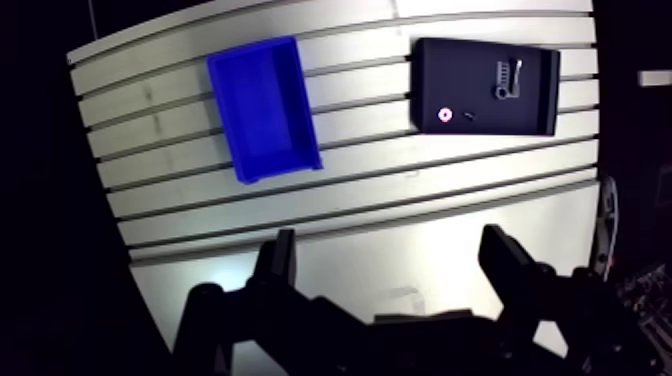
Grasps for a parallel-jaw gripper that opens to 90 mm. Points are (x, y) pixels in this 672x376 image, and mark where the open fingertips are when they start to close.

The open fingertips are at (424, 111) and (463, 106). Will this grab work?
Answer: No

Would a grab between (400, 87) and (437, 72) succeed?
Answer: Yes

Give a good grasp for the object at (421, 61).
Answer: [[406, 90], [431, 85]]

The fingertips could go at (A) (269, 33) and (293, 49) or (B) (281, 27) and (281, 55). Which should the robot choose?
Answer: B

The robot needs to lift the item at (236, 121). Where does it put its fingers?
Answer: [[211, 118], [250, 114]]

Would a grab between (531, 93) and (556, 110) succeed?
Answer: Yes

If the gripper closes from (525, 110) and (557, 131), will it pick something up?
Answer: Yes

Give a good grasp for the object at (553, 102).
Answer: [[526, 103], [562, 85]]

